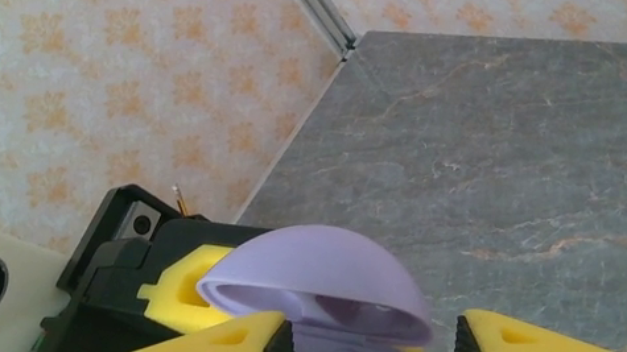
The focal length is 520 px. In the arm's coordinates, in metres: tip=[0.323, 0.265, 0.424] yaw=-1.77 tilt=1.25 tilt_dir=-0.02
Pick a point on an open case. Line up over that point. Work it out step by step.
Open case: at (320, 282)
Spot straight below the gripper: (382, 340)
Error right in the picture ≈ -0.004 m
Error up in the picture ≈ 0.006 m
Picture right, in the arm's axes = (cos(yaw), sin(yaw)) = (cos(-1.77), sin(-1.77)) = (-0.198, -0.980)
Picture up, in the arm's axes = (-sin(yaw), cos(yaw)) = (0.980, -0.198)
Move = error right * picture right + error up * picture up = -0.004 * (-0.198, -0.980) + 0.006 * (0.980, -0.198) = (0.007, 0.003) m
New position = tip + move = (0.323, 0.265) + (0.007, 0.003) = (0.330, 0.268) m
Length of the move = sqrt(0.007^2 + 0.003^2) = 0.008 m
Lined up already (within 0.02 m)? 0.008 < 0.02, so yes
